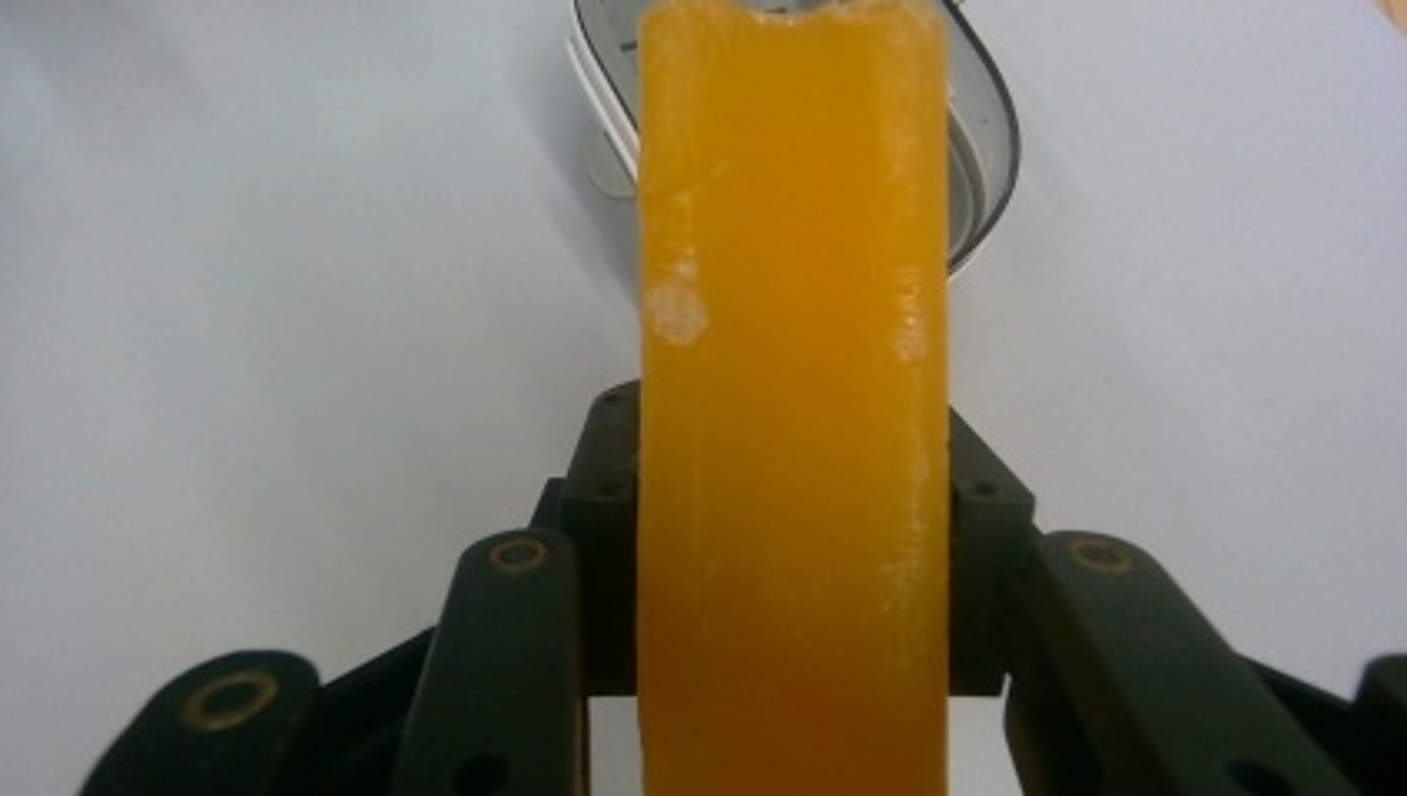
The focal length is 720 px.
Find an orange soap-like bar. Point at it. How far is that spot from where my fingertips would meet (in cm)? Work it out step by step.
Where the fingertips would meet: at (759, 439), depth ~ 11.2 cm
Orange soap-like bar: at (794, 124), depth ~ 7.1 cm
Forward = object depth - fingertip depth = 7.1 - 11.2 = -4.1 cm
Right of the fingertips ~ 0.0 cm
Down from the fingertips ~ -3.3 cm
Distance = sqrt(forward**2 + right**2 + down**2) = sqrt((-4.1)**2 + 0.0**2 + (-3.3)**2) = 5.3 cm
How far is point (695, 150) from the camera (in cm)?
7.1
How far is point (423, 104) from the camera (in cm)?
23.2
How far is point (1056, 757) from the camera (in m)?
0.065
